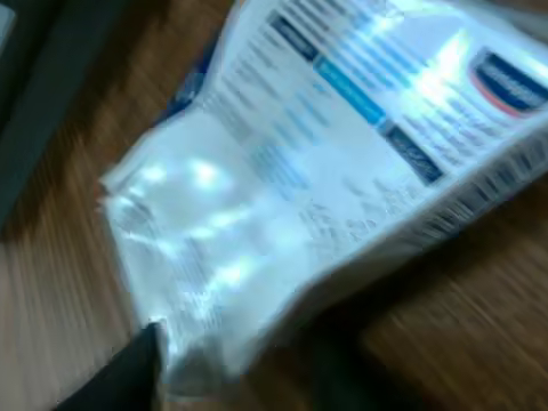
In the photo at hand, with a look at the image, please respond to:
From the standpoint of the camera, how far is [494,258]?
0.085 metres

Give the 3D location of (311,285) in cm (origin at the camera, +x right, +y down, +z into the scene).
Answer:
(0.7, 1.7, 7.8)

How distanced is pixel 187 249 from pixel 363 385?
5.4cm

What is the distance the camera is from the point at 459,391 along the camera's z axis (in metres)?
0.085

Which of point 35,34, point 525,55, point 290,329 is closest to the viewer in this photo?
point 525,55

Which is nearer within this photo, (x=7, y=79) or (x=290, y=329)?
(x=290, y=329)

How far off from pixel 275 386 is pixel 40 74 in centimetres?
18.4

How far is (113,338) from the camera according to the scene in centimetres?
15.4

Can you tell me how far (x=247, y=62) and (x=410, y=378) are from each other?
8.6cm

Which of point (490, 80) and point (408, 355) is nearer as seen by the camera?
point (490, 80)

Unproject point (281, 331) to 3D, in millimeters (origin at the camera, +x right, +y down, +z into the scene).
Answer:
(1, 29, 85)

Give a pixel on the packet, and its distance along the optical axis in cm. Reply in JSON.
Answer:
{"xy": [332, 148], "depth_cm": 8.0}

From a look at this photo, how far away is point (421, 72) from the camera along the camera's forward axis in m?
0.073

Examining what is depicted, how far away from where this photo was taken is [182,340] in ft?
0.285

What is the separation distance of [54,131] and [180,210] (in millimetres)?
158

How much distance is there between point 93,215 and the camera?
17.6cm

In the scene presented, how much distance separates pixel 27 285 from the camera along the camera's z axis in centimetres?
20.7

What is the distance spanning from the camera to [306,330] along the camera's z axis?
9.7 cm
